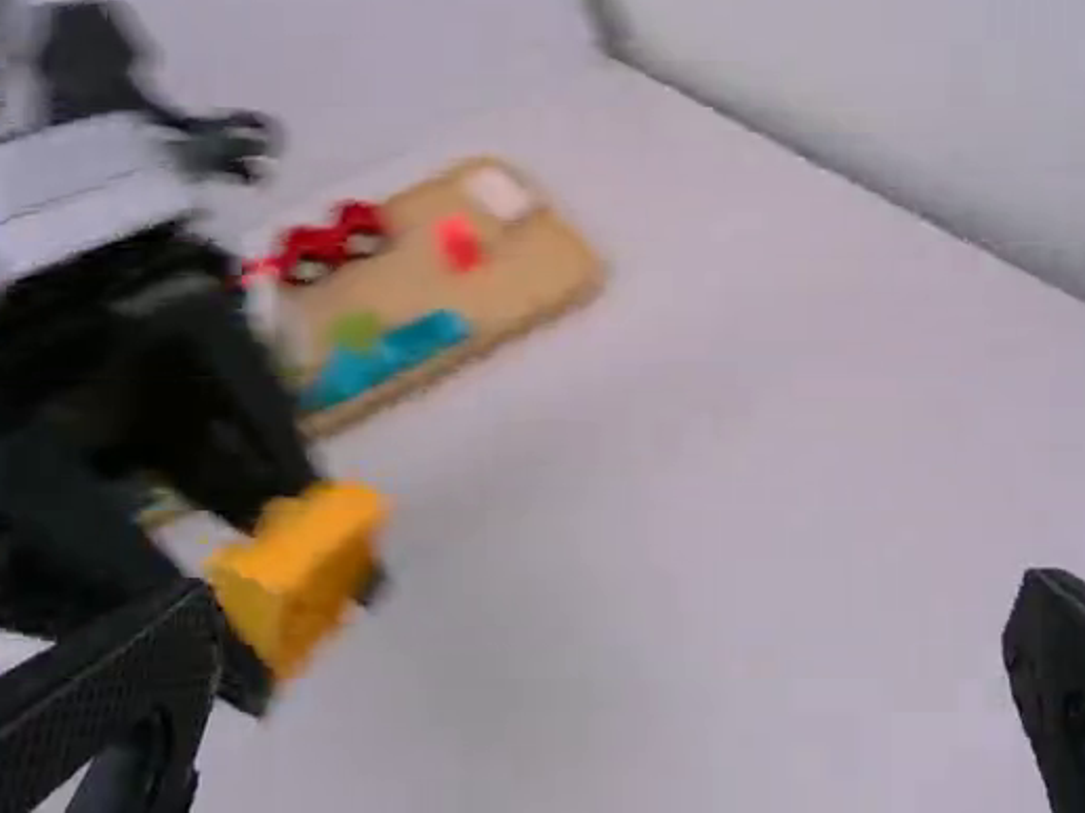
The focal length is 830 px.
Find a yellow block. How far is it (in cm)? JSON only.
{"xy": [287, 582], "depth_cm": 16.6}
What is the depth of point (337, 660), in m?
0.39
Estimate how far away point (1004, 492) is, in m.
0.35
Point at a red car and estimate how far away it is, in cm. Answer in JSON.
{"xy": [310, 251], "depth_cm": 67.0}
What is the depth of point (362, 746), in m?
0.35
